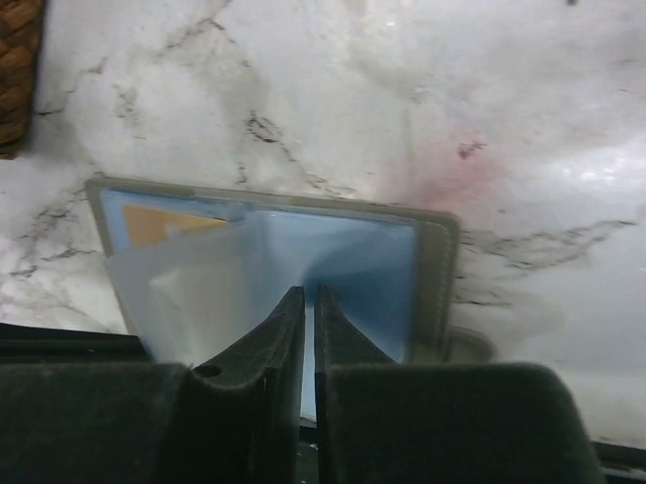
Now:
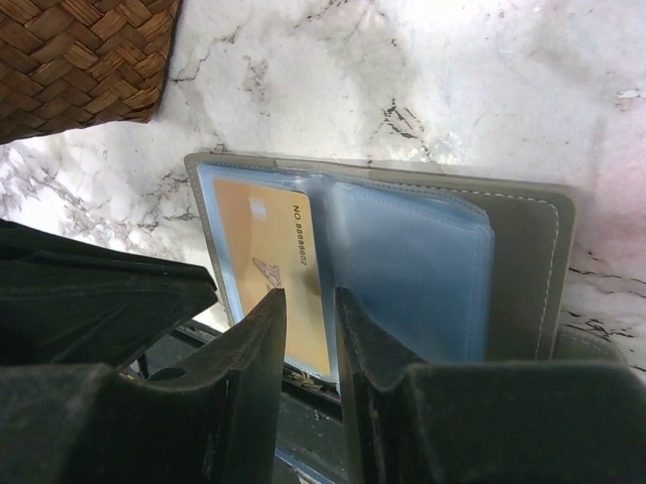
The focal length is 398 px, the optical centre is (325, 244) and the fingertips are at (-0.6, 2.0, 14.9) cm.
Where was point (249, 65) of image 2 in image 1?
[119, 93]
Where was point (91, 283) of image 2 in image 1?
out of view
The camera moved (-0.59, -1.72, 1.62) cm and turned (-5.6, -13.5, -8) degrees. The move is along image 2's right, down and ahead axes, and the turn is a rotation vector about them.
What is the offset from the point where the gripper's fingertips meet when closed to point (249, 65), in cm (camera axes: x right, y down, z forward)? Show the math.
Same point in image 1: (119, 93)
Lens distortion: small
Corrected for the turn = (119, 93) rotated by (5.6, 13.5, 8) degrees = (244, 41)
Disparity in y = 41 - 65 = -24 px
Pixels from centre = 41 - 244 = -203 px
Depth = (focal length * move down - pixels from centre * move ahead) / disparity = (398 * (-1.72) - (-203) * 1.62) / (-24) = (-684.56 - (-328.86)) / (-24) = -355.7 / (-24) = 14.8 cm
Right of the camera = (x - centre x) * depth / focal length = (249 - 325) * 14.8 / 398 = -2.8 cm
Down from the camera = (y - centre y) * depth / focal length = (65 - 244) * 14.8 / 398 = -6.7 cm
From the fingertips = (right, down, depth) - fingertips = (-2.8, -6.7, 14.8) - (-0.6, 2.0, 14.9) = (-2.2, -8.7, -0.1) cm
Between the fingers? no
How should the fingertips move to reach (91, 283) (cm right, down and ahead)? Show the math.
Same point in image 1: out of view, so can't triangulate
Depth ≈ 14.0 cm
Right of the camera ≈ -8.4 cm
Down from the camera ≈ 1.4 cm
From the fingertips = (right, down, depth) - fingertips = (-8.4, 1.4, 14.0) - (-0.6, 2.0, 14.9) = (-7.8, -0.6, -0.9) cm
Between the fingers? no
